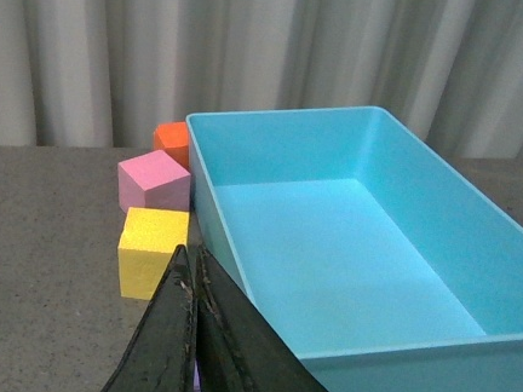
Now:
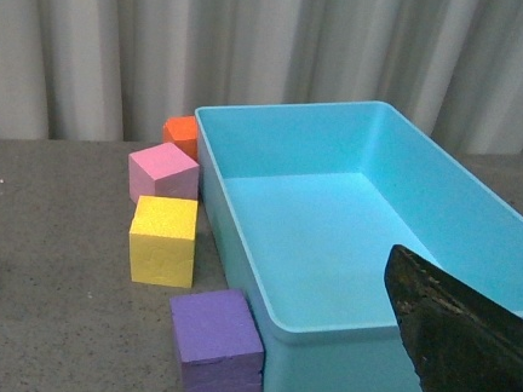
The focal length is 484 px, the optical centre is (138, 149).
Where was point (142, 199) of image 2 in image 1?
[131, 210]
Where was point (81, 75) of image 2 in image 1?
[69, 80]
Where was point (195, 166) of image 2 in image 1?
[186, 175]
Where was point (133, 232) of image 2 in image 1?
[123, 247]
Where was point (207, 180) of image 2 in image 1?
[199, 190]
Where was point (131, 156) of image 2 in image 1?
[120, 165]
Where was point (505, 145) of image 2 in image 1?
[500, 148]
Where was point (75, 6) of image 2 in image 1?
[62, 9]
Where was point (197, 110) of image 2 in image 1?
[188, 117]
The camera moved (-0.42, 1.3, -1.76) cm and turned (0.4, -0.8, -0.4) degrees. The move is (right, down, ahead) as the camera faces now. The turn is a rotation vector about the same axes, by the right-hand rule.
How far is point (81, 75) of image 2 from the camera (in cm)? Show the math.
In image 1: (69, 80)
Lens distortion: small
Corrected for the turn = (69, 80) rotated by (-0.4, 0.8, 0.4) degrees = (76, 83)
Parallax in y = 83 - 75 = 8 px, too small to triangulate
Estimated depth ≈ 68.2 cm
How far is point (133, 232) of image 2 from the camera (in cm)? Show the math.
In image 1: (123, 247)
Lens distortion: small
Corrected for the turn = (123, 247) rotated by (-0.4, 0.8, 0.4) degrees = (129, 250)
Parallax in y = 250 - 232 = 18 px
Pixels from centre = 250 - 149 = 101 px
Depth = (focal length * move down - pixels from centre * move ahead) / parallax = (484 * 1.3 - 101 * (-1.76)) / 18 = (629.2 - (-177.76)) / 18 = 806.96 / 18 = 44.8 cm
